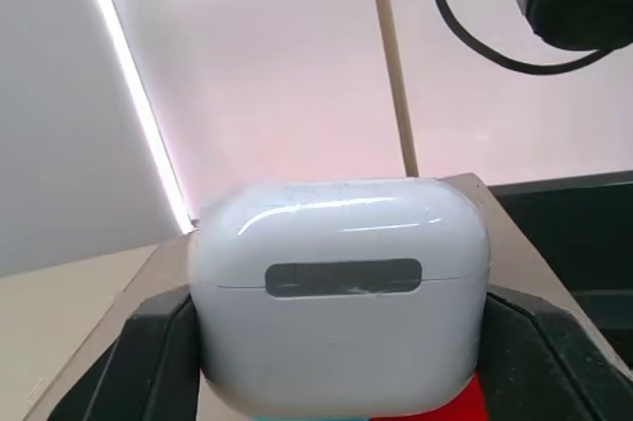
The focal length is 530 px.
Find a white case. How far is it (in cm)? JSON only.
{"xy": [373, 267], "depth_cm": 8.4}
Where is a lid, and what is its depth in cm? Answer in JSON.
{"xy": [421, 220], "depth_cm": 8.3}
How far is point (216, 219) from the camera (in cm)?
8.6
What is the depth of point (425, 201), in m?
0.08
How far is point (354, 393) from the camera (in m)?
0.09
